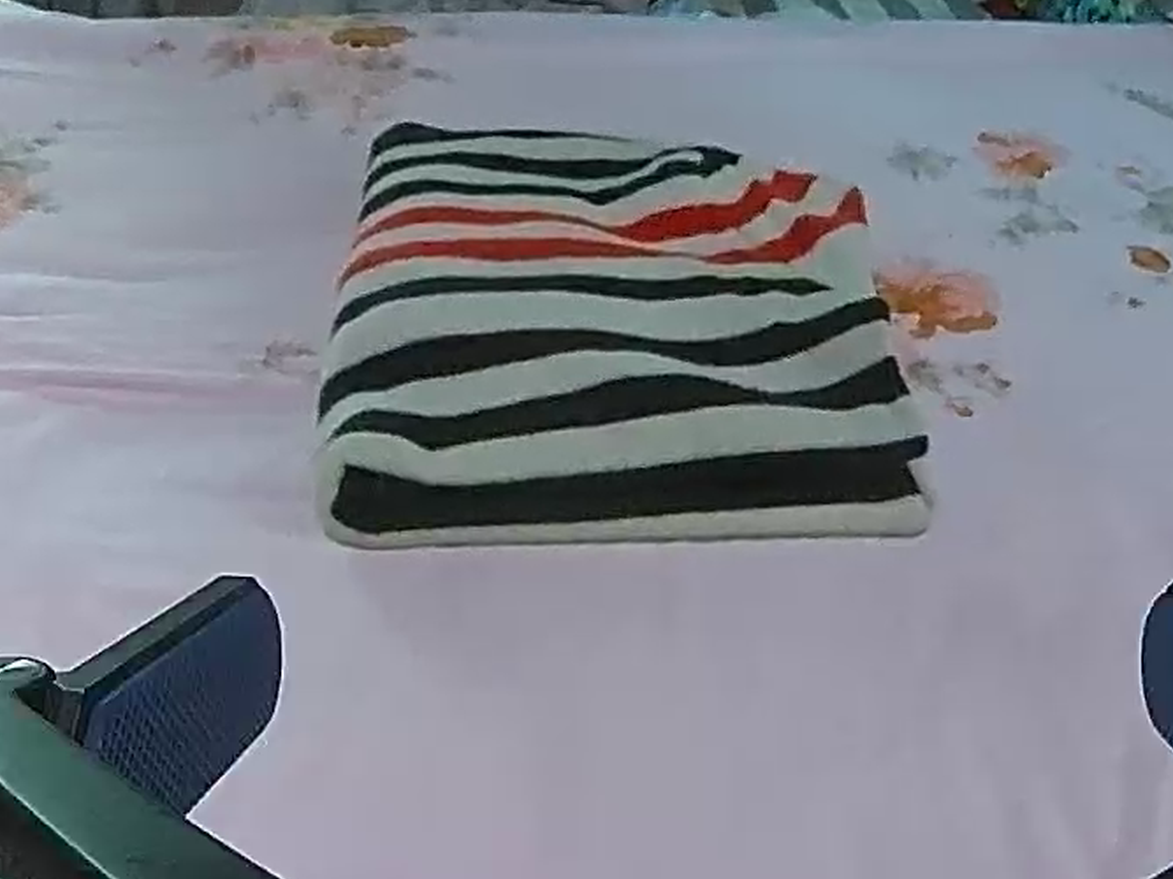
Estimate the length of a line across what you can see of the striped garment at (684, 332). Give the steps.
Real size ≈ 21.5 cm
Edge pixels: (328, 337), (892, 330)
Size in the image = √((892 − 328)² + (337 − 330)²) = 564 px
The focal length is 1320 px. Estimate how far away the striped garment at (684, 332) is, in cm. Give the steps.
Depth = focal length × real size / size in the image = 1320 × 21.5 / 564 = 50.3 cm
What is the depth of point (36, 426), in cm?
48.5
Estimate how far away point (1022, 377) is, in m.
0.55
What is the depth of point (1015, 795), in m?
0.36
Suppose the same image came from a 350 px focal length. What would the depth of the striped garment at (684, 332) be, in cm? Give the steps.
Depth = focal length × real size / size in the image = 350 × 21.5 / 564 = 13.3 cm
